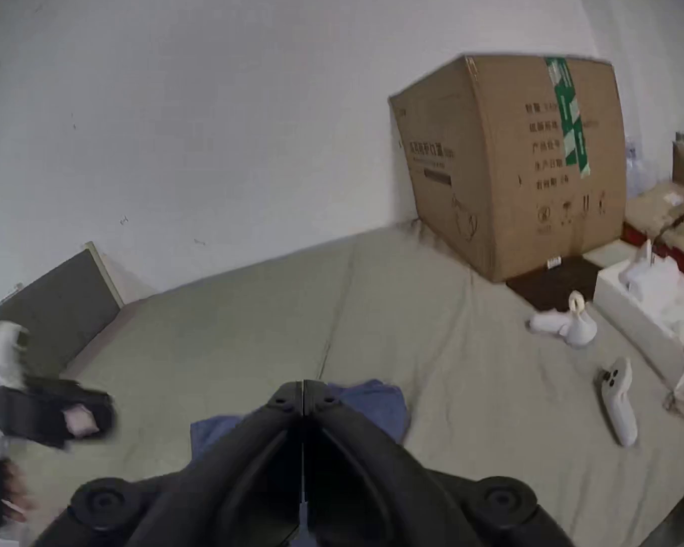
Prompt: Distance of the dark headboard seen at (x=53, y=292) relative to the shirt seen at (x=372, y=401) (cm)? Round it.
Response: about 126 cm

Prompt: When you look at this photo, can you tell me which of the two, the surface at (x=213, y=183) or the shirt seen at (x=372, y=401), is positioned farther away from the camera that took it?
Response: the surface at (x=213, y=183)

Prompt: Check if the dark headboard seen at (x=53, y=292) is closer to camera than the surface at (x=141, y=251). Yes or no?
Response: yes

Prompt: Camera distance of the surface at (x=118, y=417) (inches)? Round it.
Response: about 18 in

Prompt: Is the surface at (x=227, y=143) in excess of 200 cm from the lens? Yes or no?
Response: no

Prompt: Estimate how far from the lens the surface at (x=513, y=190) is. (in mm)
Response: about 531 mm

